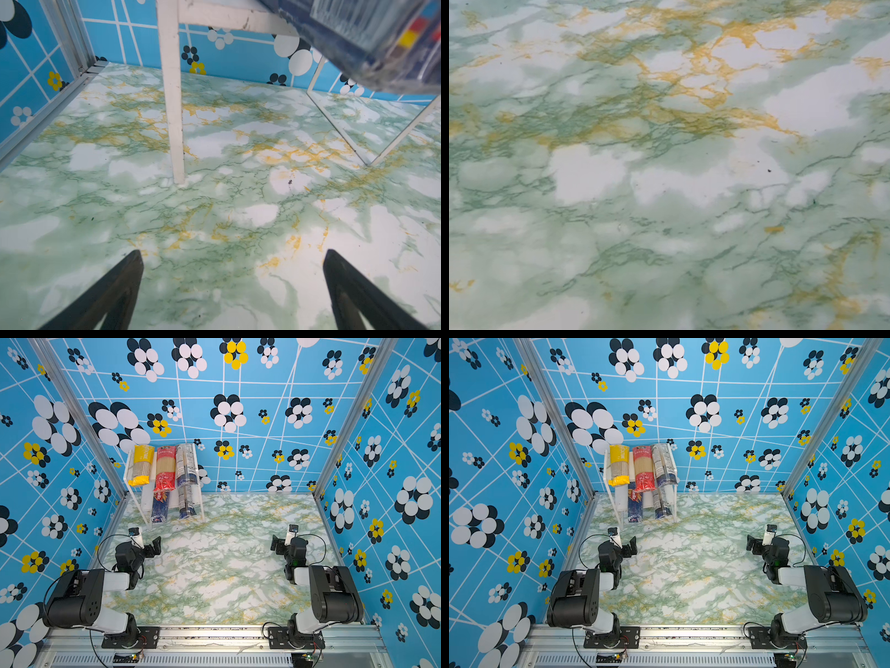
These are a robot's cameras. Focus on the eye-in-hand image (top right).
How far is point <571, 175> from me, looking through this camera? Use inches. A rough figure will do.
Close to 9 inches.
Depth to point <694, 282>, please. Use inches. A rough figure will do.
Close to 7 inches.
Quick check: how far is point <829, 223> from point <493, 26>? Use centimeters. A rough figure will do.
They're about 30 centimeters apart.
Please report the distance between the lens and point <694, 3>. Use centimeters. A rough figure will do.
Roughly 33 centimeters from the viewpoint.
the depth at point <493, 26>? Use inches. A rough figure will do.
Depth: 13 inches.
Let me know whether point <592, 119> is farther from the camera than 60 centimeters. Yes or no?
no
